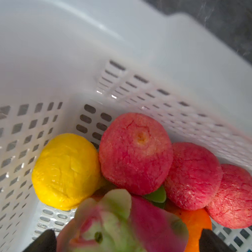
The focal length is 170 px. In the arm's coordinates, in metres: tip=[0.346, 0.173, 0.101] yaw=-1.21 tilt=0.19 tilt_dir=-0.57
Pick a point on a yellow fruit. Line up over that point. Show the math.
Yellow fruit: at (67, 170)
Where the gripper would land: (125, 239)
Error right in the picture ~ -0.034 m
Error up in the picture ~ 0.024 m
Picture right, in the arm's axes = (cos(yaw), sin(yaw)) = (cos(-1.21), sin(-1.21)) = (0.353, -0.936)
Picture up, in the arm's axes = (-sin(yaw), cos(yaw)) = (0.936, 0.353)
Move = error right * picture right + error up * picture up = -0.034 * (0.353, -0.936) + 0.024 * (0.936, 0.353) = (0.010, 0.040) m
Goal = tip + move = (0.346, 0.173) + (0.010, 0.040) = (0.356, 0.213) m
Distance to move = sqrt(0.010**2 + 0.040**2) = 0.041 m
Lined up already (within 0.02 m)? 0.041 >= 0.02, so no
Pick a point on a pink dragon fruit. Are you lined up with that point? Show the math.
Pink dragon fruit: at (118, 245)
Where the gripper would land: (125, 239)
Error right in the picture ~ -0.005 m
Error up in the picture ~ 0.009 m, ignoring height (the point only appears below the landing spot because of the viewpoint)
Picture right, in the arm's axes = (cos(yaw), sin(yaw)) = (cos(-1.21), sin(-1.21)) = (0.353, -0.936)
Picture up, in the arm's axes = (-sin(yaw), cos(yaw)) = (0.936, 0.353)
Move = error right * picture right + error up * picture up = -0.005 * (0.353, -0.936) + 0.009 * (0.936, 0.353) = (0.007, 0.008) m
Goal = tip + move = (0.346, 0.173) + (0.007, 0.008) = (0.353, 0.181) m
Distance to move = sqrt(0.007**2 + 0.008**2) = 0.011 m
Lined up (within 0.02 m)? 0.011 < 0.02, so yes
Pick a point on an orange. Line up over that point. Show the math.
Orange: at (193, 233)
Where the gripper would land: (125, 239)
Error right in the picture ~ 0.068 m
Error up in the picture ~ -0.045 m, ignoring height (the point only appears above the landing spot because of the viewpoint)
Picture right, in the arm's axes = (cos(yaw), sin(yaw)) = (cos(-1.21), sin(-1.21)) = (0.353, -0.936)
Picture up, in the arm's axes = (-sin(yaw), cos(yaw)) = (0.936, 0.353)
Move = error right * picture right + error up * picture up = 0.068 * (0.353, -0.936) + (-0.045) * (0.936, 0.353) = (-0.018, -0.080) m
Goal = tip + move = (0.346, 0.173) + (-0.018, -0.080) = (0.328, 0.093) m
Distance to move = sqrt((-0.018)**2 + (-0.080)**2) = 0.082 m
Lined up already (within 0.02 m)? 0.082 >= 0.02, so no
